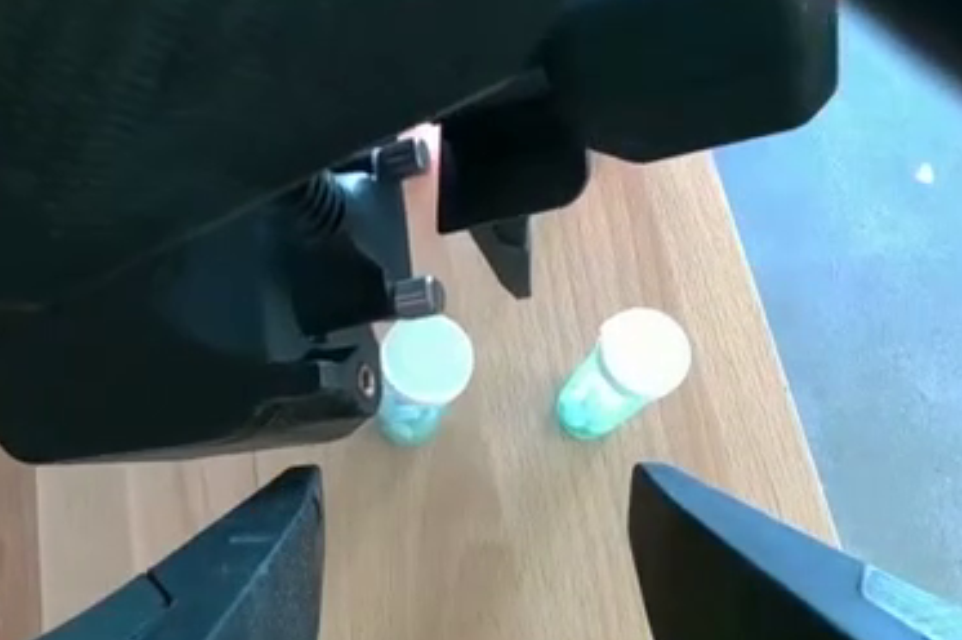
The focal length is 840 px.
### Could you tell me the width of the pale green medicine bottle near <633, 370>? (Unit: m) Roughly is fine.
0.02 m.

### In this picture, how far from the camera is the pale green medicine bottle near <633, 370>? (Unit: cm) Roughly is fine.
24 cm.

